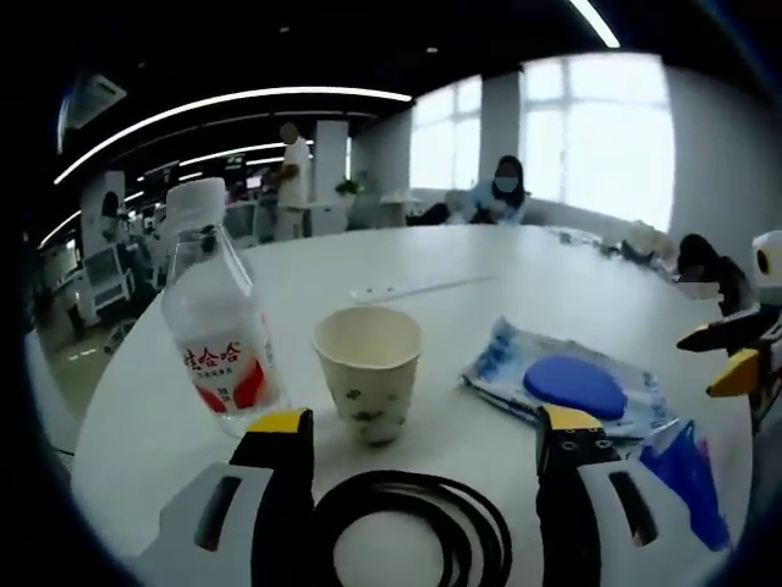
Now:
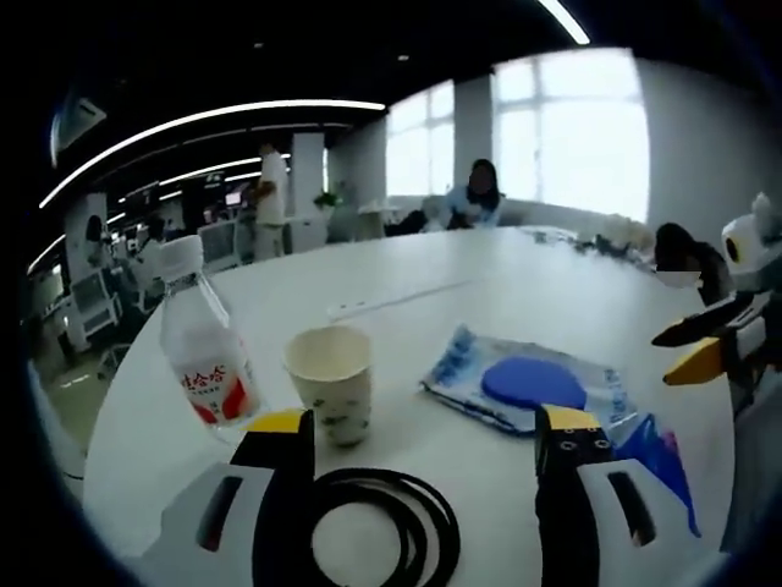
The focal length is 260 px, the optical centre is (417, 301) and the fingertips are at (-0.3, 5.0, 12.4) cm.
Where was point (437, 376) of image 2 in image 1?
[479, 370]
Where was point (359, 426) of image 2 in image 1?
[396, 422]
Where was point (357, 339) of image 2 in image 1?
[402, 323]
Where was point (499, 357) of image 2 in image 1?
[540, 354]
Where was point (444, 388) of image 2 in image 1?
[485, 383]
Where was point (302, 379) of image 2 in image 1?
[338, 366]
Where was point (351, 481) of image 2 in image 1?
[381, 485]
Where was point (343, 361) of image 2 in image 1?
[384, 347]
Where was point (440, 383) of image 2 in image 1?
[481, 378]
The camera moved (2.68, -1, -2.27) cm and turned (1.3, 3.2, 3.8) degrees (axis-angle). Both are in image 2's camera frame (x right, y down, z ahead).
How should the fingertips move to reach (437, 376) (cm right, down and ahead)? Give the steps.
Same point in image 1: (479, 370)
Lens distortion: small
Without the rotation = (479, 370) rotated by (-1.3, -3.2, -3.8) degrees = (469, 372)
Shift in x = 469 - 437 = 32 px
Pixels from centre = 469 - 417 = 52 px
Depth = (focal length * move right - pixels from centre * move ahead) / shift = (260 * 2.68 - 52 * (-2.27)) / 32 = (696.8 - (-118.04)) / 32 = 814.84 / 32 = 25.5 cm
Right of the camera ≈ 2.0 cm
Down from the camera ≈ 7.6 cm
Offset = (right, down, depth) - fingertips = (2.0, 7.6, 25.5) - (-0.3, 5.0, 12.4) = (2.3, 2.6, 13.1) cm
Between the fingers? no
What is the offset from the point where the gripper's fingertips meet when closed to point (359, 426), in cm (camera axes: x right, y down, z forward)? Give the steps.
Same point in image 1: (396, 422)
Lens distortion: too large to triangulate
Depth ≈ 18.1 cm
Right of the camera ≈ -4.5 cm
Down from the camera ≈ 9.6 cm
Offset = (right, down, depth) - fingertips = (-4.5, 9.6, 18.1) - (-0.3, 5.0, 12.4) = (-4.2, 4.6, 5.7) cm
Between the fingers? no
